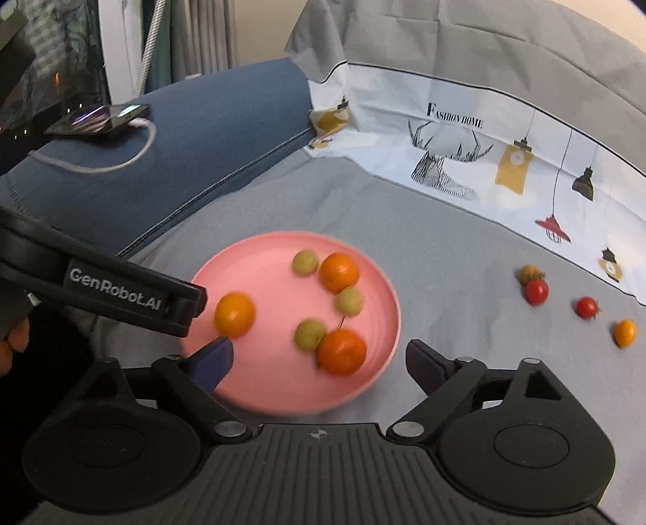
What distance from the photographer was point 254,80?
0.414m

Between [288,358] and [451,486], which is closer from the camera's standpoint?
[451,486]

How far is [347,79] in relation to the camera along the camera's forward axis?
50.8 cm

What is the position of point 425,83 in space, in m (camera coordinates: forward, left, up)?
(0.475, -0.202, 0.359)

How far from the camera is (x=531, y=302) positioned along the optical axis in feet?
0.975

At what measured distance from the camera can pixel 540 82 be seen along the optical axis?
35.3 centimetres

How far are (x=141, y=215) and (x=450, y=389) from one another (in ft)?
1.084

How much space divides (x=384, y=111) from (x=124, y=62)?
88.4 cm

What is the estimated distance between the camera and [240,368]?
0.778 ft

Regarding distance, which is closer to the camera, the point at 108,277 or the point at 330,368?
the point at 108,277

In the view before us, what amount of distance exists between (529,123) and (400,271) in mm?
402

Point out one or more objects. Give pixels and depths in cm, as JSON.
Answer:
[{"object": "grey cloth", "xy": [444, 250], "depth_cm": 35.8}]

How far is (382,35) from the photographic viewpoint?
0.450 m

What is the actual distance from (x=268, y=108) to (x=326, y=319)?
1.119ft

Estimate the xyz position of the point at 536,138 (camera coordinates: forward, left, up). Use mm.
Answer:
(413, -401, 245)

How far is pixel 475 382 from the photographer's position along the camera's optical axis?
7.4 centimetres

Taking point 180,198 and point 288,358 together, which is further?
point 180,198

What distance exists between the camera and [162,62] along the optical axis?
59.0 cm
